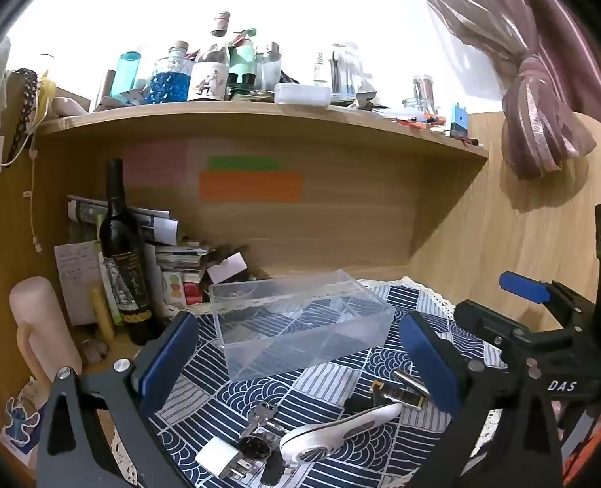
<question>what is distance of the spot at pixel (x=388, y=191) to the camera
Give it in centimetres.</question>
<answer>The distance from the camera to the spot at pixel (x=388, y=191) is 55.0 cm.</answer>
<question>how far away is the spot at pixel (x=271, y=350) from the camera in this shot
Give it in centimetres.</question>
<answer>From the viewpoint of this photo, the spot at pixel (x=271, y=350) is 27.4 cm away.</answer>
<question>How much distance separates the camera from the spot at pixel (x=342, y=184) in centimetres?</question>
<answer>The photo places the spot at pixel (x=342, y=184) at a depth of 51.8 cm.</answer>
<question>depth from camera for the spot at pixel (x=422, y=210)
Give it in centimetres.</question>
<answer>The estimated depth of the spot at pixel (x=422, y=210) from the camera is 55.8 cm.</answer>
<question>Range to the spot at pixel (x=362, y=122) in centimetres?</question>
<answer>Looking through the camera, the spot at pixel (x=362, y=122) is about 27.4 cm away.</answer>
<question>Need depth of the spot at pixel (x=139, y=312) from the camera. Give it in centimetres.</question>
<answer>The scene depth at the spot at pixel (x=139, y=312) is 29.9 cm.</answer>
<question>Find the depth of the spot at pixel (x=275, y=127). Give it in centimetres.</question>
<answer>The scene depth at the spot at pixel (x=275, y=127) is 32.7 cm.</answer>
